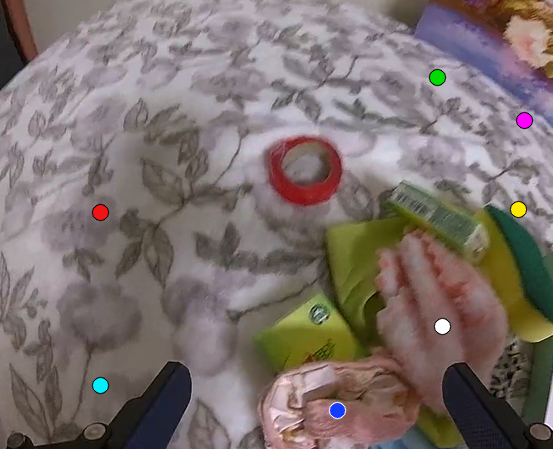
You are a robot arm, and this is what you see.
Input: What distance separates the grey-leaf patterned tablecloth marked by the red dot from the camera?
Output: 221 millimetres.
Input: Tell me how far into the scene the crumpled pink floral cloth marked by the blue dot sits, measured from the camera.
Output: 118 millimetres.
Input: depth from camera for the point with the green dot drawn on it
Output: 333 millimetres.
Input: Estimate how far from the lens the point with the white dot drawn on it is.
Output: 135 millimetres.
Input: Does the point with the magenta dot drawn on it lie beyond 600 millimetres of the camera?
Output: No.
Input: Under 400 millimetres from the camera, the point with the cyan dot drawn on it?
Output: Yes.
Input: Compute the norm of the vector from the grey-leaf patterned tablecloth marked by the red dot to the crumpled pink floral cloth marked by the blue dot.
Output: 214 millimetres.
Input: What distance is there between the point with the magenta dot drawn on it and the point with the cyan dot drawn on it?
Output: 544 millimetres.
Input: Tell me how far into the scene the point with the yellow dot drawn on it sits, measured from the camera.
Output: 247 millimetres.
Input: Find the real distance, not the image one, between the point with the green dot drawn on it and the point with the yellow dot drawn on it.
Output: 196 millimetres.
